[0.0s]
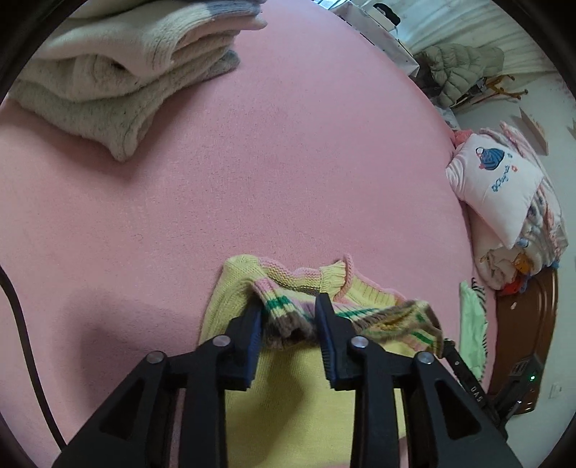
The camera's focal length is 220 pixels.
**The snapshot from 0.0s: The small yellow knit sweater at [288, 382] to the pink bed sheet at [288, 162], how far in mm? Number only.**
193

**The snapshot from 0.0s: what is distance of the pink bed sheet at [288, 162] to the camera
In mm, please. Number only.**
209

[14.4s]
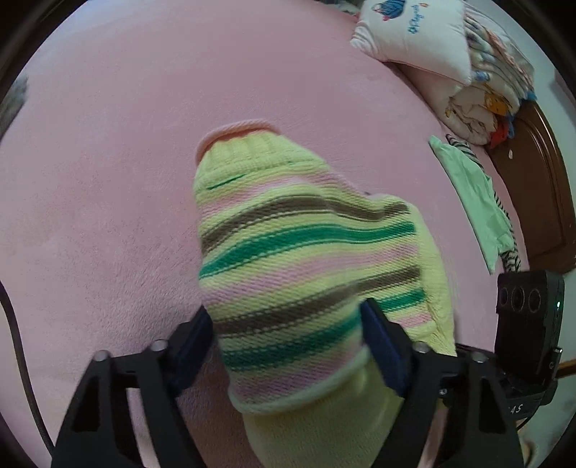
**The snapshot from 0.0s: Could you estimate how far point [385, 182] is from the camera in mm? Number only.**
314

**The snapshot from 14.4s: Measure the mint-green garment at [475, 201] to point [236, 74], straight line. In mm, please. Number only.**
539

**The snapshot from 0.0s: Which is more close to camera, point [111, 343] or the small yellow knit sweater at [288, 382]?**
point [111, 343]

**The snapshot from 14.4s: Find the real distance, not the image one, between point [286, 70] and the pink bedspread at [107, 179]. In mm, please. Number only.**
246

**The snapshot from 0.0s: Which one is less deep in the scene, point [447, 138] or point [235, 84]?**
point [235, 84]

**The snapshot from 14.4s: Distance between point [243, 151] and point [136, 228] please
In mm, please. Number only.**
68

